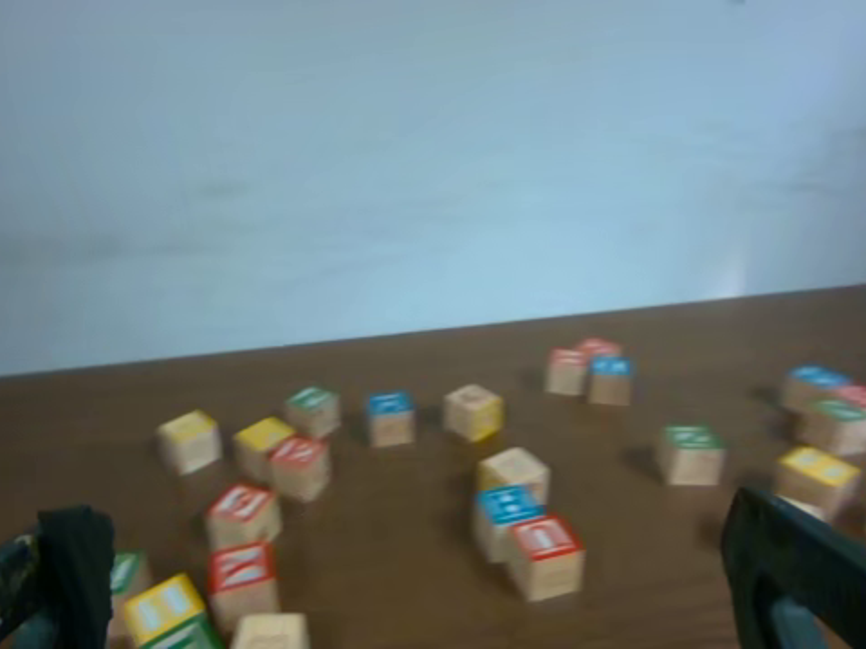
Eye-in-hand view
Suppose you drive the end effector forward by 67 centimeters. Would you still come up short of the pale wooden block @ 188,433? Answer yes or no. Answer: No.
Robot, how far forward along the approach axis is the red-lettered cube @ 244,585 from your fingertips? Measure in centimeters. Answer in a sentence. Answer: Measured along the approach axis, the fingertips are short of the red-lettered cube @ 244,585 by 14 centimeters.
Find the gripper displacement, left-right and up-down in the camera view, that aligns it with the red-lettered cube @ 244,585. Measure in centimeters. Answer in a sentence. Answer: The lateral and vertical move bringing the gripper in line with the red-lettered cube @ 244,585 is 8 centimeters to the left and 18 centimeters down.
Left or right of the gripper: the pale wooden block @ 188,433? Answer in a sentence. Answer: The pale wooden block @ 188,433 lies to the gripper's left.
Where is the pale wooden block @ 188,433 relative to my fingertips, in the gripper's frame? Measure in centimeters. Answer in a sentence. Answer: The fingertips will meet the pale wooden block @ 188,433 after a gripper-frame move of 16 centimeters to the left, 19 centimeters down and 28 centimeters forward.
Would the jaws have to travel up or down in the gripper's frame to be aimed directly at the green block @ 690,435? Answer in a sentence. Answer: For pointing at the green block @ 690,435, the required vertical shift in gripper coordinates is down.
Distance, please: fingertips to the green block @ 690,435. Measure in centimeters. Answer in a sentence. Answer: Measured from the fingertips, the green block @ 690,435 is 38 centimeters away.
